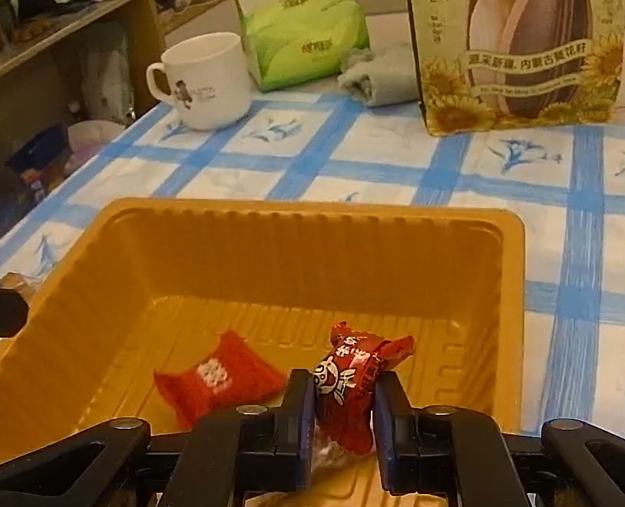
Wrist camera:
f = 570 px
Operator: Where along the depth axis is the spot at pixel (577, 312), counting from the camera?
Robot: 32.5 centimeters
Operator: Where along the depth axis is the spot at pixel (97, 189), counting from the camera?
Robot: 53.9 centimeters
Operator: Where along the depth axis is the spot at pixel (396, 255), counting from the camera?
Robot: 32.9 centimeters
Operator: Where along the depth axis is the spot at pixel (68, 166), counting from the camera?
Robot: 113.0 centimeters
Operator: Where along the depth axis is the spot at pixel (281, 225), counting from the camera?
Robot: 34.5 centimeters
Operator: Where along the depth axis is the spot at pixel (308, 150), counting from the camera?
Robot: 52.2 centimeters
